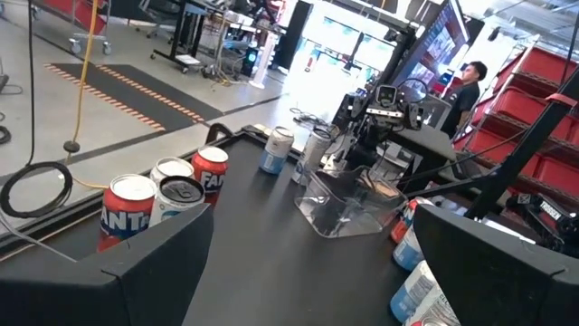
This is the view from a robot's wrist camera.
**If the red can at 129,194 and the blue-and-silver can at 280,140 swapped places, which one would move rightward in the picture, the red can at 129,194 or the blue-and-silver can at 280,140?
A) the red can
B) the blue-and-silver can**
A) the red can

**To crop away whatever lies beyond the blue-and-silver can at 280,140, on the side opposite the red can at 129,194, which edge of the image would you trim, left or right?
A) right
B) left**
A) right

